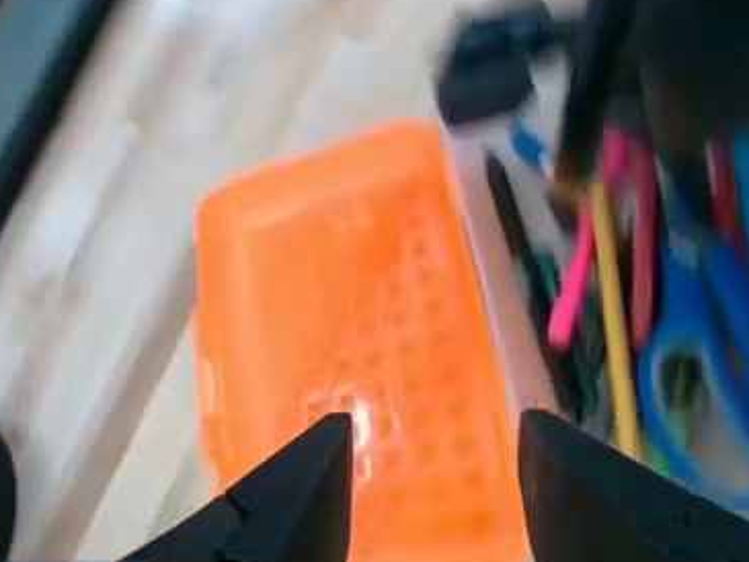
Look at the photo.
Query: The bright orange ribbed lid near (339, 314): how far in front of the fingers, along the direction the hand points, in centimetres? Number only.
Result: 22.4
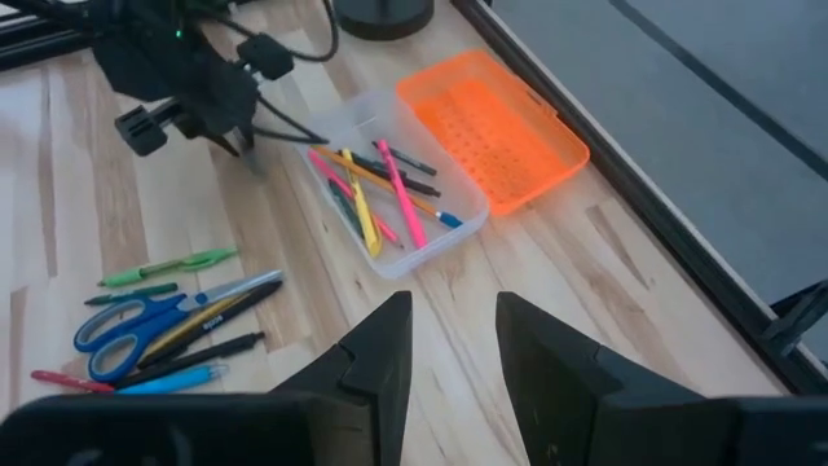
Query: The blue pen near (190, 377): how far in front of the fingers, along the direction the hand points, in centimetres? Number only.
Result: 20.5
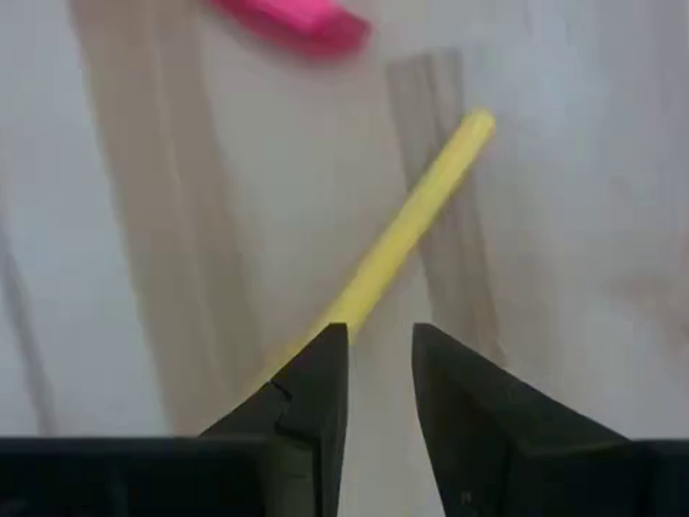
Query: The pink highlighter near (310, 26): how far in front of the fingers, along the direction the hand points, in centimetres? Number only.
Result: 4.7
